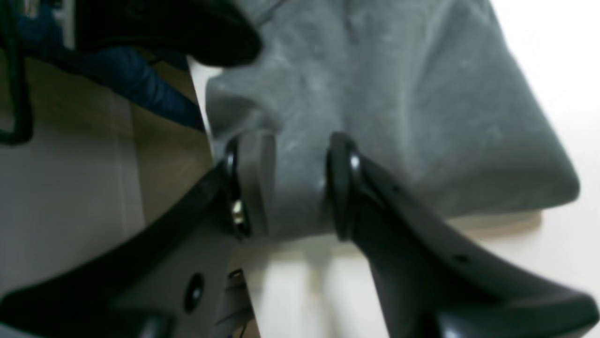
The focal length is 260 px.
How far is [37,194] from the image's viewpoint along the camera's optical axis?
3.214 feet

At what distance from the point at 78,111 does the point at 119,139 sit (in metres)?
0.20

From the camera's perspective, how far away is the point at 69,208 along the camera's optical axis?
3.466 ft

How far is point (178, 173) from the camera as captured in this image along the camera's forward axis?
1267mm

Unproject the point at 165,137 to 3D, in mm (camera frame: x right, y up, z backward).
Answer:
(-706, 167, -1337)

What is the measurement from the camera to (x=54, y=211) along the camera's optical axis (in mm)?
1012

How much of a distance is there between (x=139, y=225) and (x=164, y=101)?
77.3 cm

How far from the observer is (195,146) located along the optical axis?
1.25 meters

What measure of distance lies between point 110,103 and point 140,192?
0.49 m

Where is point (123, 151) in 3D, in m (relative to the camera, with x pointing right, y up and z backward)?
(-0.914, 0.092, -1.320)

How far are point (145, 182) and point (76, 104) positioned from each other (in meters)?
0.46

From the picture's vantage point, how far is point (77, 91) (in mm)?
1202

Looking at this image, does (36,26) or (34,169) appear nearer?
(36,26)

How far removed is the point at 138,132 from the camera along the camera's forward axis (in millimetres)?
1422

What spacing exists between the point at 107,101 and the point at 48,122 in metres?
0.30

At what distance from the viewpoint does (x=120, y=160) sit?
4.246ft

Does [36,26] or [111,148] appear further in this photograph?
[111,148]

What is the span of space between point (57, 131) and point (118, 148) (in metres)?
0.25

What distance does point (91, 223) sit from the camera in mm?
1115

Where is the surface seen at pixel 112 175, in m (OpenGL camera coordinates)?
(-0.915, -0.032, -1.244)
